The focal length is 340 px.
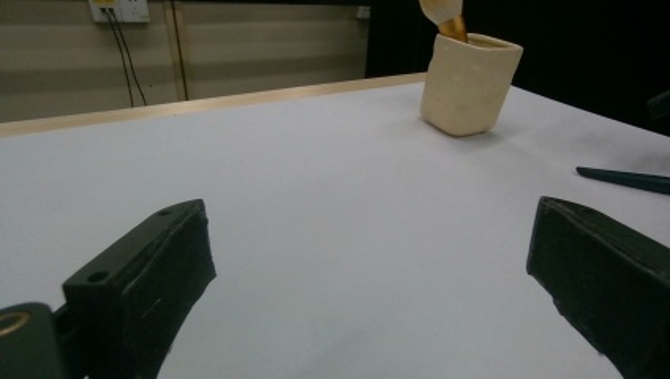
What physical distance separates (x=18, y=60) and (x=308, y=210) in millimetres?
1321

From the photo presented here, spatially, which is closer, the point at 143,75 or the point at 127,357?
the point at 127,357

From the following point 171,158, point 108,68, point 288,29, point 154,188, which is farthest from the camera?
point 288,29

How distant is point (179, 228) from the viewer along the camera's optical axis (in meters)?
0.079

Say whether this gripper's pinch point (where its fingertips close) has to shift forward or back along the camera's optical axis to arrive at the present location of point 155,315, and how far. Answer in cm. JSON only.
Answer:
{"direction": "back", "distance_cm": 4.4}

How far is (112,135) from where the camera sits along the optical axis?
13.99 inches

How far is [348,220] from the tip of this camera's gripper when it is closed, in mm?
163

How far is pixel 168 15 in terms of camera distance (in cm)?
125.9

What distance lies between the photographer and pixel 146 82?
52.27 inches

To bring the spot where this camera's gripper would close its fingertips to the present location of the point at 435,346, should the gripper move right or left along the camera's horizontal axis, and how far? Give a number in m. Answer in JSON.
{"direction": "right", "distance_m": 0.046}

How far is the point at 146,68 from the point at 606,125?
1429 mm

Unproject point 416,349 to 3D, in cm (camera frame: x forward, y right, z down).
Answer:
(18.9, 4.5, 8.8)

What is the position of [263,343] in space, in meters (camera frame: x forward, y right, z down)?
(0.183, -0.039, 0.082)

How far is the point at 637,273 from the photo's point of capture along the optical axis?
0.060m

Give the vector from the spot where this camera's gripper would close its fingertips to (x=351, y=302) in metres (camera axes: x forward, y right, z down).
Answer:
(0.097, 0.000, 0.062)

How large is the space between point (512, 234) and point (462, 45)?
0.728ft

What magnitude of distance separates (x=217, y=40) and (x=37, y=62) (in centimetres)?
60.1

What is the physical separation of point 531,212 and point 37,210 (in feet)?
1.322

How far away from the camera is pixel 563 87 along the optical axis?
2.714 ft

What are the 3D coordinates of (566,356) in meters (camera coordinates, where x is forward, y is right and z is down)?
(0.194, 0.132, 0.095)

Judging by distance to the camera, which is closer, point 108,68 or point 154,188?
point 154,188

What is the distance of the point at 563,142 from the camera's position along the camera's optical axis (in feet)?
1.473

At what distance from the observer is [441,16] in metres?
0.393

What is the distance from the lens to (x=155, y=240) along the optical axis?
72 mm

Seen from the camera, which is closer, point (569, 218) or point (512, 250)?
point (569, 218)

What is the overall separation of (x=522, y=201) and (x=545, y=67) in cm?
71.3

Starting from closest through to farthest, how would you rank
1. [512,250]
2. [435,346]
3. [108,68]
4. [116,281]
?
[116,281] < [435,346] < [512,250] < [108,68]
